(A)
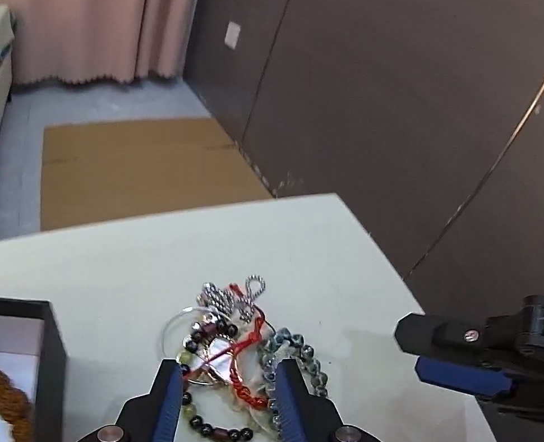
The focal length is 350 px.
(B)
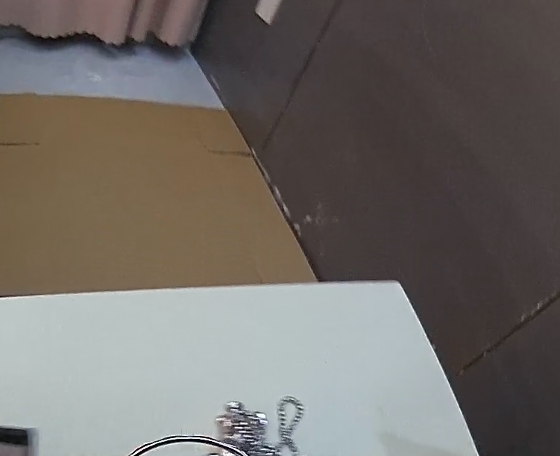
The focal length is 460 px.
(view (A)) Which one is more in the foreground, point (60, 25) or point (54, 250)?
Point (54, 250)

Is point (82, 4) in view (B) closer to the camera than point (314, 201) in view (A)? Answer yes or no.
No

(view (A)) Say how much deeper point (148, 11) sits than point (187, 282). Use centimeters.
About 94.8 centimeters

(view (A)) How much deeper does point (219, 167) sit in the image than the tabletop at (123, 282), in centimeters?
About 90.0 centimeters

